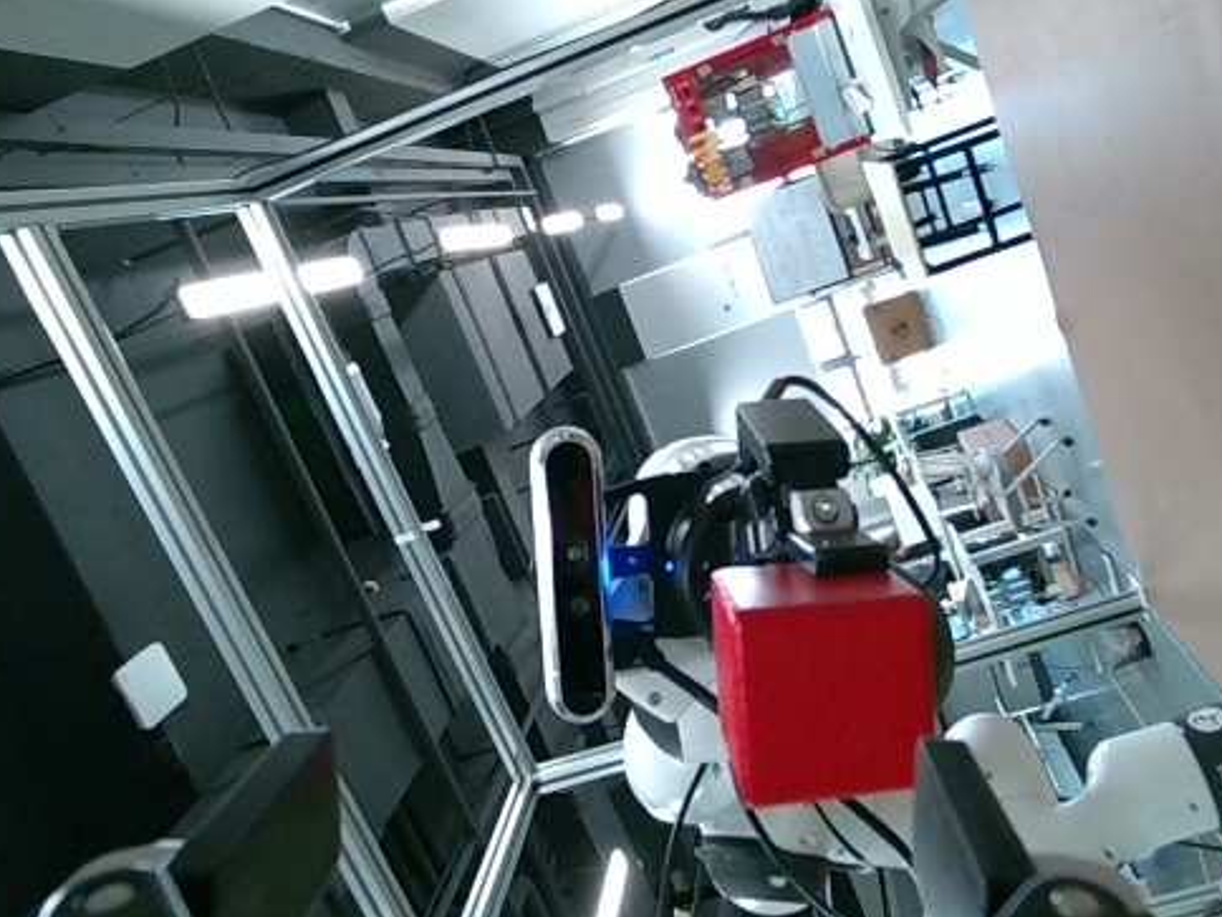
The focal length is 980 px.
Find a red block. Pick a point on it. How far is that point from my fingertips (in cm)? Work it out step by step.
Where the fingertips would meet: pixel (636, 759), depth: about 16.4 cm
Red block: pixel (826, 678), depth: about 28.7 cm
Ahead = object depth - fingertip depth = 28.7 - 16.4 = 12.3 cm
Right of the fingertips: about 4.8 cm
Down from the fingertips: about 2.1 cm
Total distance = sqrt(ahead^2 + right^2 + down^2) = sqrt(12.3^2 + 4.8^2 + 2.1^2) = 13.4 cm
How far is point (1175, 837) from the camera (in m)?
0.97
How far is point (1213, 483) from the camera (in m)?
1.13
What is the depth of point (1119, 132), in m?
1.04
